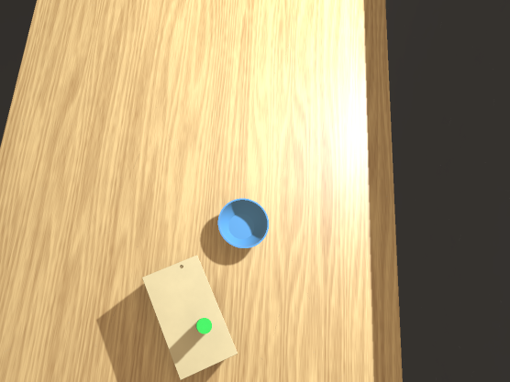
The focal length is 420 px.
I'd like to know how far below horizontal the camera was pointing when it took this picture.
Approx. 70 deg
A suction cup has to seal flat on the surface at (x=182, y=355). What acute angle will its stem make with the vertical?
Approx. 0 deg
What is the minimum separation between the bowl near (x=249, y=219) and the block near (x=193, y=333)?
Approx. 6.4 centimeters
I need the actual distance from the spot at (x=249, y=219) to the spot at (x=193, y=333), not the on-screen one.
Approx. 25.5 centimeters
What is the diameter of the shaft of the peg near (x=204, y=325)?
Approx. 2.5 centimeters
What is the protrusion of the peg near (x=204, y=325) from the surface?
Approx. 4.6 centimeters
